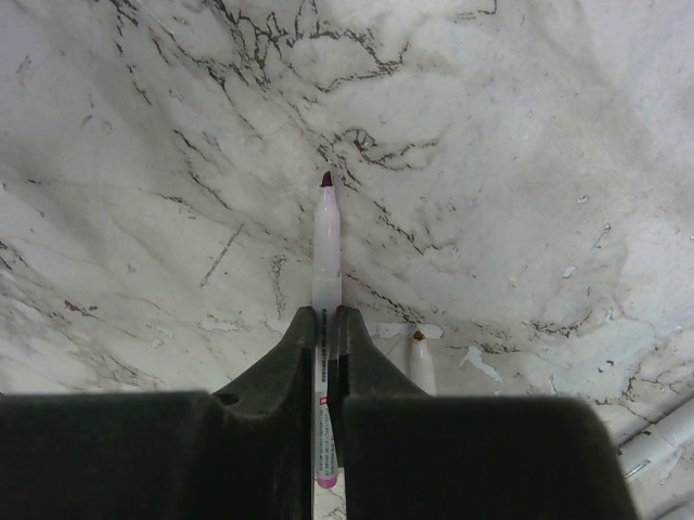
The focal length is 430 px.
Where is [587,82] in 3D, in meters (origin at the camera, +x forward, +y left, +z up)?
(0.112, -0.063, 0.048)

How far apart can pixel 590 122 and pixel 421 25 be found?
53 millimetres

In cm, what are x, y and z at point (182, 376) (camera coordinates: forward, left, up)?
(17.6, 6.9, -4.8)

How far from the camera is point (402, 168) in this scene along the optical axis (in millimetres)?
128

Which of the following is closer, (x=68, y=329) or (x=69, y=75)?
(x=69, y=75)

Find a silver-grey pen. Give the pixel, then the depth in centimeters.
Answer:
[326,244], 13.8 centimeters

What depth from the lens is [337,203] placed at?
136 mm

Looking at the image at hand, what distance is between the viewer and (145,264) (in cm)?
15.6

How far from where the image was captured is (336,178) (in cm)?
13.2

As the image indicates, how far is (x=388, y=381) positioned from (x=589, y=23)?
102mm

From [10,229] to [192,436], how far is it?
6.76 inches

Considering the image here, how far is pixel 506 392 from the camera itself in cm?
15.8

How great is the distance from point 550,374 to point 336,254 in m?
0.088

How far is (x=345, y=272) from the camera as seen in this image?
14.6cm

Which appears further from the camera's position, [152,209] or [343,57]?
[152,209]

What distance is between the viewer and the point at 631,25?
10.6 centimetres

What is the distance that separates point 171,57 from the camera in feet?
0.407

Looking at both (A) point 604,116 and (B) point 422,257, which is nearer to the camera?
(A) point 604,116
